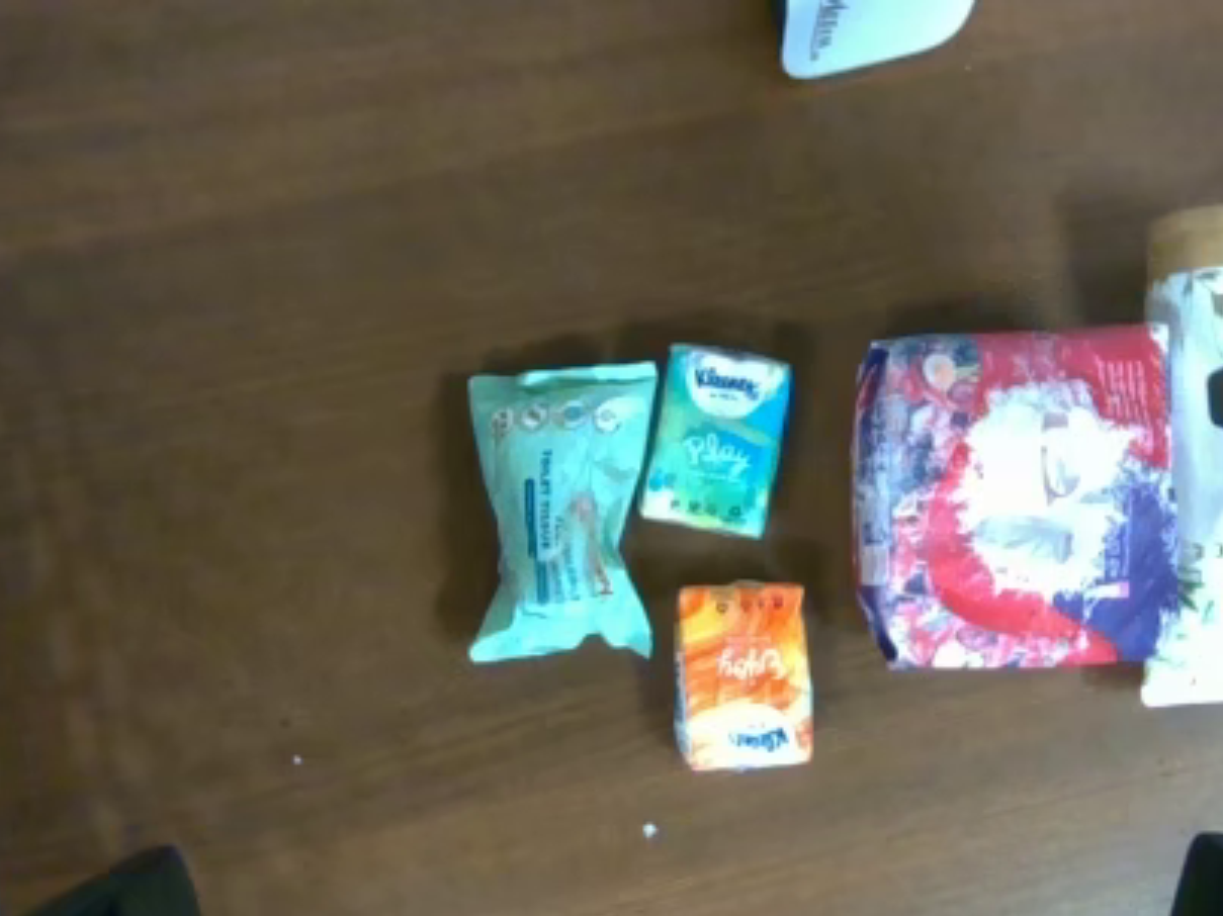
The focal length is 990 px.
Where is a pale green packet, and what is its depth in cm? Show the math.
Location: (559, 420)
Endpoints: (564, 371), (564, 650)
Size in the image = 650 − 371 = 279 px
Actual size ≈ 11.5 cm
Depth = focal length × actual size / size in the image = 990 × 11.5 / 279 = 40.8 cm
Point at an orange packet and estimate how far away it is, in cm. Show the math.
Location: (741, 632)
Endpoints: (745, 583), (745, 768)
Size in the image = 768 − 583 = 185 px
Actual size ≈ 7.6 cm
Depth = focal length × actual size / size in the image = 990 × 7.6 / 185 = 40.7 cm
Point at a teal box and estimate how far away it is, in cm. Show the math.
Location: (729, 389)
Endpoints: (700, 526), (735, 353)
Size in the image = √((735 − 700)² + (526 − 353)²) = 177 px
Actual size ≈ 7.5 cm
Depth = focal length × actual size / size in the image = 990 × 7.5 / 177 = 41.9 cm
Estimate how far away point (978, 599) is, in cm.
38.6
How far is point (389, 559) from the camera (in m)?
0.426
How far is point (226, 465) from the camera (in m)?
0.425
